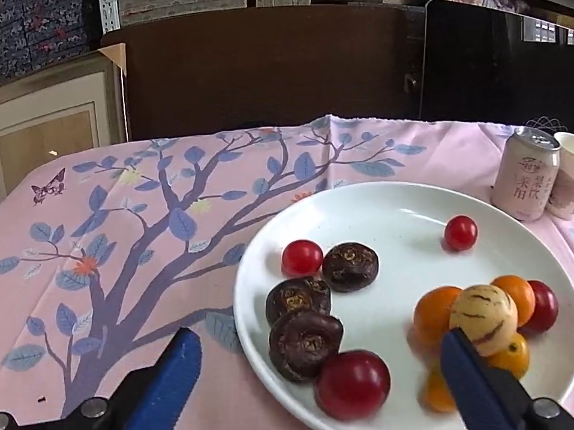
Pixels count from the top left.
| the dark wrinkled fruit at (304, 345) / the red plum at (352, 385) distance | 0.038 m |
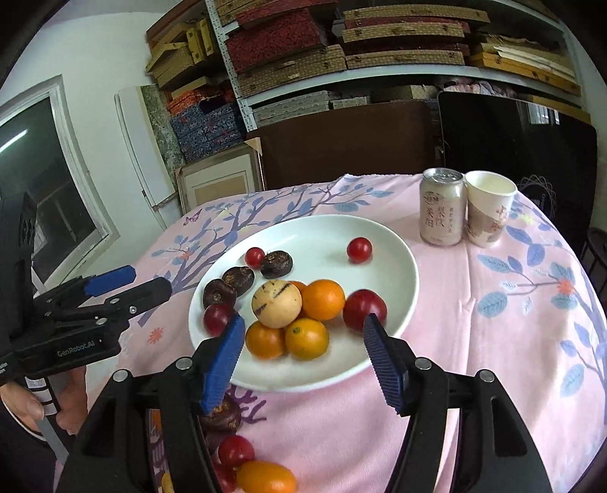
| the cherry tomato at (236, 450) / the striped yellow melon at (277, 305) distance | 0.120 m |
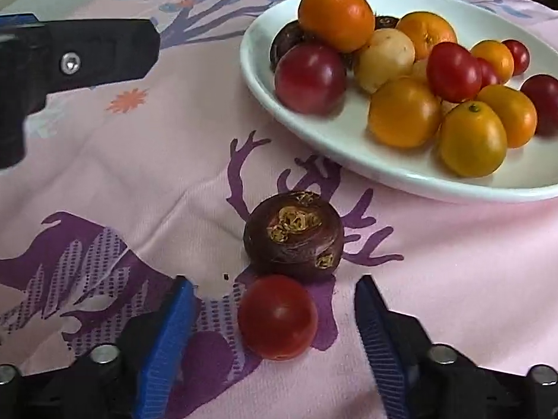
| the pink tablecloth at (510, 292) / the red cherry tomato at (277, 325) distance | 0.107 m |
